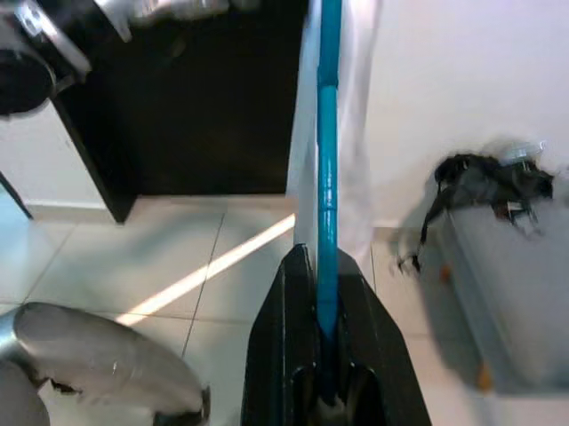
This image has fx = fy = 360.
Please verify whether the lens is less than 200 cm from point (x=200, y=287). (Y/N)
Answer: Y
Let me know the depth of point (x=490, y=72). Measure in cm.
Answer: The depth of point (x=490, y=72) is 84 cm.
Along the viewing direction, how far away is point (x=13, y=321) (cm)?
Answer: In this image, the depth of point (x=13, y=321) is roughly 36 cm.
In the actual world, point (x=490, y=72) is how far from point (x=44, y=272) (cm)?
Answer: The distance from point (x=490, y=72) to point (x=44, y=272) is 140 cm.
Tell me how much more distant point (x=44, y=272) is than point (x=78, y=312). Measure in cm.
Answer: The distance from the camera to point (x=44, y=272) exceeds that to point (x=78, y=312) by 72 cm.
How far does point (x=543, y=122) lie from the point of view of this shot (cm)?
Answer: In camera coordinates, point (x=543, y=122) has a depth of 90 cm.
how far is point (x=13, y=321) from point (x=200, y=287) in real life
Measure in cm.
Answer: The actual distance between point (x=200, y=287) and point (x=13, y=321) is close to 76 cm.
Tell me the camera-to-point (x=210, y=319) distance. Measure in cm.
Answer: Looking through the camera, point (x=210, y=319) is about 103 cm away.
